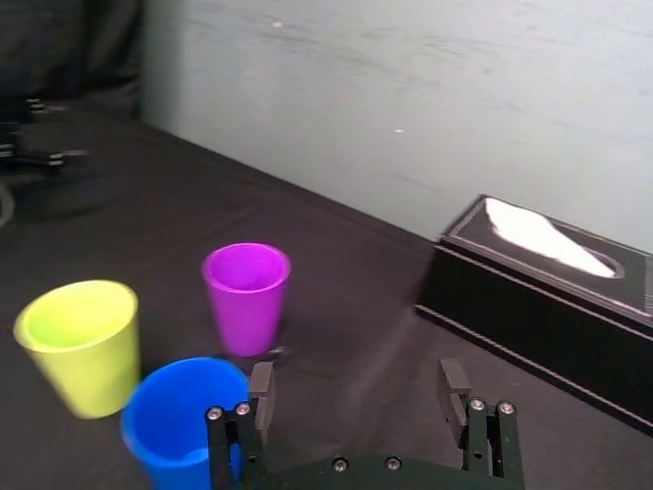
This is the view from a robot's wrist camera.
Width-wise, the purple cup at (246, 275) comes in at 2.3 in.
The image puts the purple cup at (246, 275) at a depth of 14.0 in.
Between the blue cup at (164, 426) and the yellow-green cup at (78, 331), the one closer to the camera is the blue cup.
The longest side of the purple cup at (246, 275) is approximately 3.7 in.
